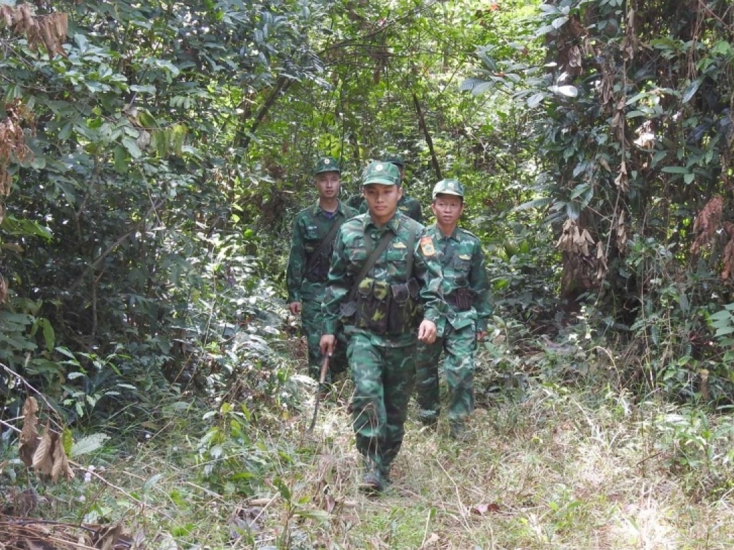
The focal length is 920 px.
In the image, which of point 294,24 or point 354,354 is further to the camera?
point 294,24

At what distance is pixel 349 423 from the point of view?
19.7ft

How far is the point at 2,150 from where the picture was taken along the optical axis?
11.0 ft

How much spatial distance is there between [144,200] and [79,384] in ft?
4.08

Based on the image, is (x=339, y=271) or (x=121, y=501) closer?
(x=121, y=501)

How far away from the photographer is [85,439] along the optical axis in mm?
4081

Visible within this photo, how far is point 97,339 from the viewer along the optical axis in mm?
5922

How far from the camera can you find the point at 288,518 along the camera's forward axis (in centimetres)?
382

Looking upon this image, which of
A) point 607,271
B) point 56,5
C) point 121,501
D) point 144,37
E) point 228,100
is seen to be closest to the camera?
point 121,501

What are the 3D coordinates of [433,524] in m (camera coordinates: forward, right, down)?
(4.49, 0.32, 1.22)

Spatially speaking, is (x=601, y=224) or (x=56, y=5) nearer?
(x=56, y=5)

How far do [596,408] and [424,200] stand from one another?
551 centimetres

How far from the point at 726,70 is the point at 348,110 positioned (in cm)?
557

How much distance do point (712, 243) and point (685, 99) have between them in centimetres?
101

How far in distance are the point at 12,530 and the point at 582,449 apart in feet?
10.6

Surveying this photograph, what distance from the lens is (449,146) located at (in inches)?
462

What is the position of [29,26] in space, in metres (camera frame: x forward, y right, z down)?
(3.42, -1.25, -0.92)

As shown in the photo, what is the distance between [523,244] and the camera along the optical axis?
9.01 m

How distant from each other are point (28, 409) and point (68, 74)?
1785 millimetres

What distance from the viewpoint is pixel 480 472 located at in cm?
538

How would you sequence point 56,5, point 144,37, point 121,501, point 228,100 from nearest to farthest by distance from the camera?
point 121,501, point 56,5, point 144,37, point 228,100

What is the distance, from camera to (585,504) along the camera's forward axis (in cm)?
465

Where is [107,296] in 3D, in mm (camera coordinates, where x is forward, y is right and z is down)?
(5922, -1659, 136)
